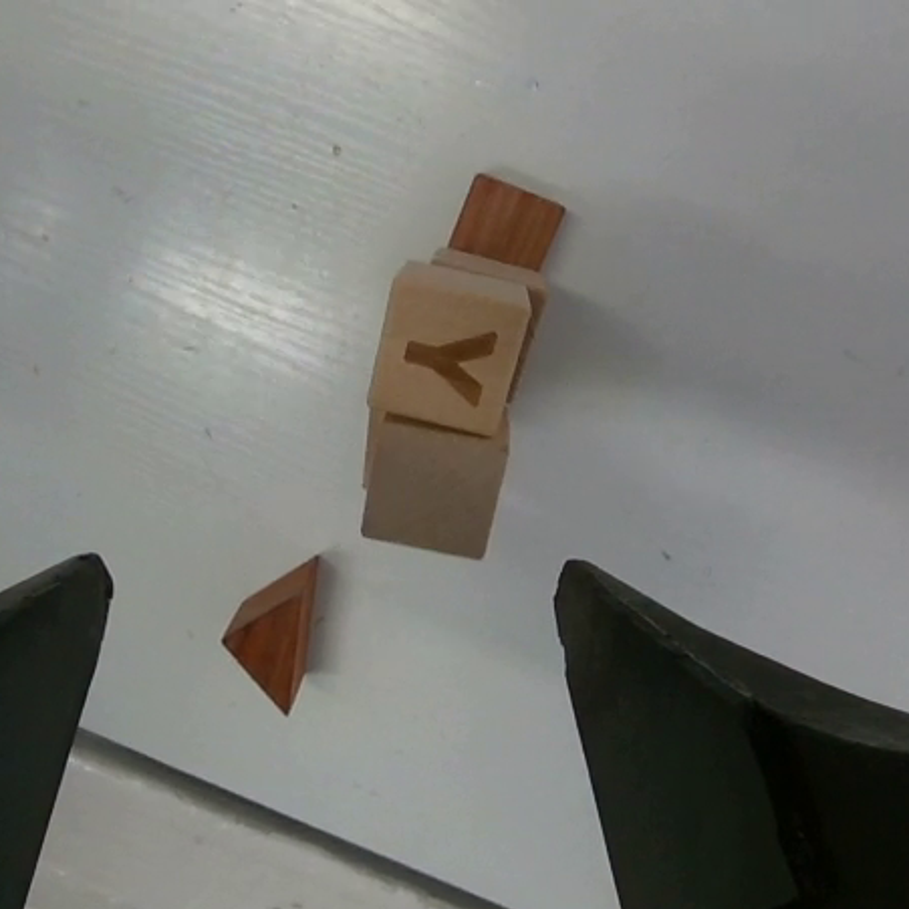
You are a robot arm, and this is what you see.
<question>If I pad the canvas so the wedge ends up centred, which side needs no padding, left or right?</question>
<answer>Right</answer>
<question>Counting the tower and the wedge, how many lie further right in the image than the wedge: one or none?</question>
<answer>One</answer>
